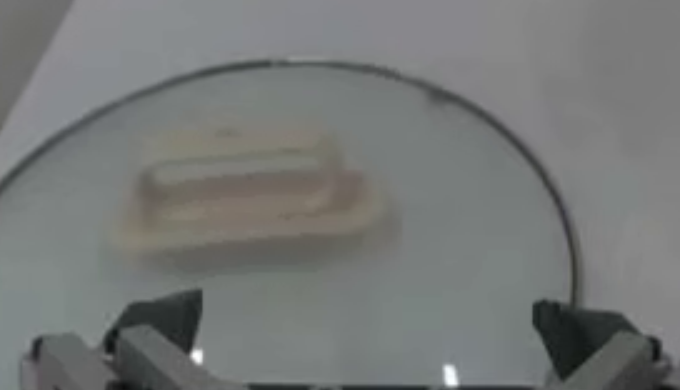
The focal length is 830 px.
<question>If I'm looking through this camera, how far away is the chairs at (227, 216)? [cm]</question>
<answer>I can't tell, because I don't see any chairs.</answer>
<question>Is the surface at (518, 11) at a shallower depth than the surface at (668, 103)? Yes or no?</question>
<answer>no</answer>
<question>Point to a white handle.</question>
<answer>(251, 198)</answer>
